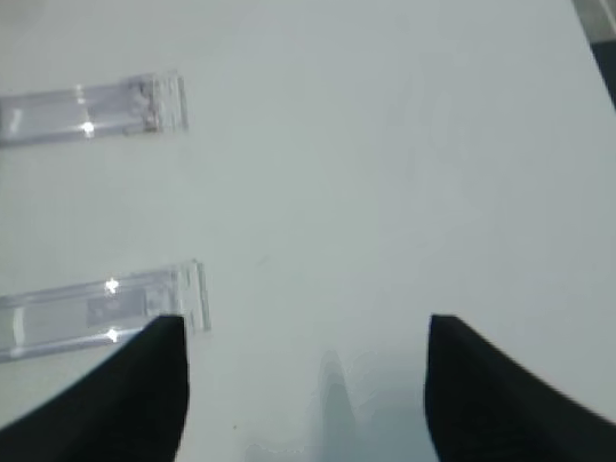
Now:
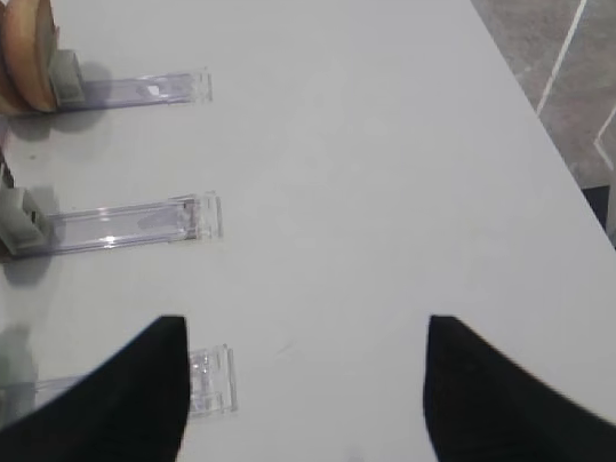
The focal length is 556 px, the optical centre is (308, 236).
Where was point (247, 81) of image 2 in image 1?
out of view
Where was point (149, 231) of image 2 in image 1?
[101, 121]
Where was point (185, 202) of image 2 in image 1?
[142, 84]
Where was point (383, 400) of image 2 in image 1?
[366, 318]
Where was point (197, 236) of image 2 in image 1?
[157, 127]
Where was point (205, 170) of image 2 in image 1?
[164, 43]
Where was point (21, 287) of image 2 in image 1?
out of view
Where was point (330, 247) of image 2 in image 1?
[312, 143]
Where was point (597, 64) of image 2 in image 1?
out of view
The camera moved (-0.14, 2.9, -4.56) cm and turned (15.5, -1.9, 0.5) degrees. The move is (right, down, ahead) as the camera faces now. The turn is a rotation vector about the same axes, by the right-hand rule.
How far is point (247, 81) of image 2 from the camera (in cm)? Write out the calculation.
Match in image 1: out of view, so can't triangulate
Estimated depth: about 49.8 cm
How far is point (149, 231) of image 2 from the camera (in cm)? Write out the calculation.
Match in image 1: (101, 121)
Lens distortion: small
Without the rotation = (101, 121) rotated by (-15.5, 1.9, -0.5) degrees = (125, 275)
Parallax in y = 275 - 231 = 44 px
Pixels from centre = 275 - 236 = 39 px
Depth = (focal length * move down - pixels from centre * move ahead) / parallax = (556 * 2.9 - 39 * (-4.56)) / 44 = (1612.4 - (-177.84)) / 44 = 1790.24 / 44 = 40.7 cm
